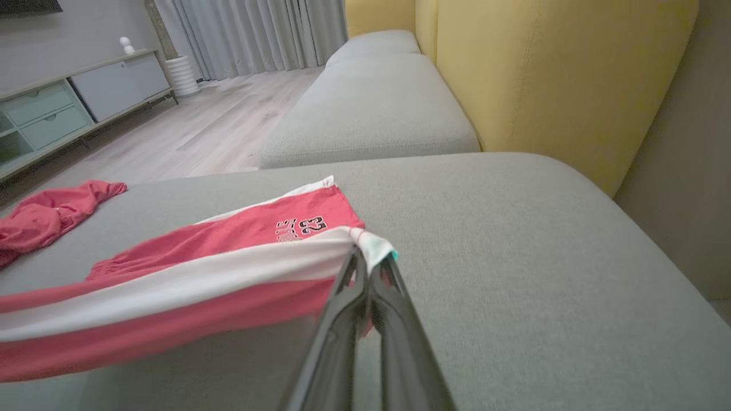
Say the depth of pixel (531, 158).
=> about 49.2 cm
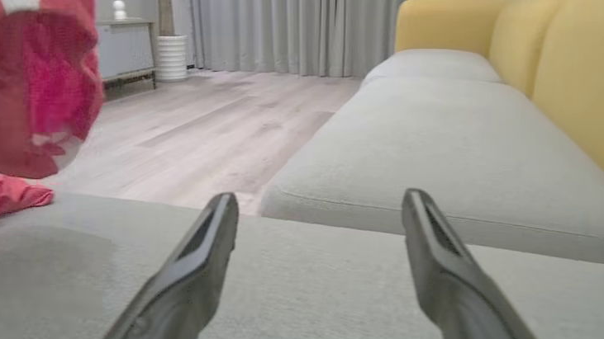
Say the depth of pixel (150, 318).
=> about 7.4 cm
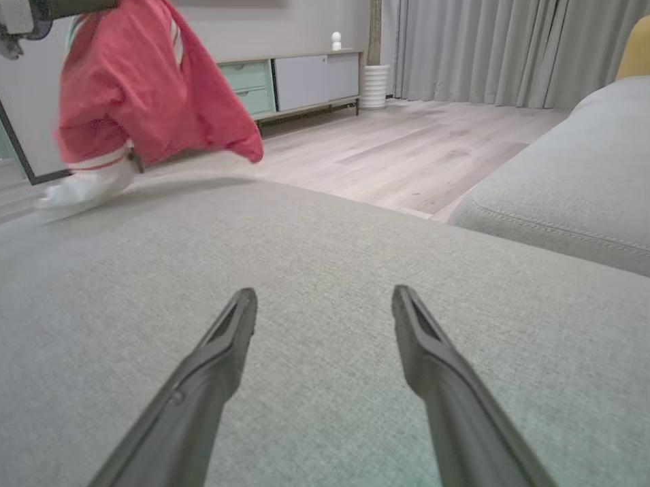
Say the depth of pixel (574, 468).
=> about 11.8 cm
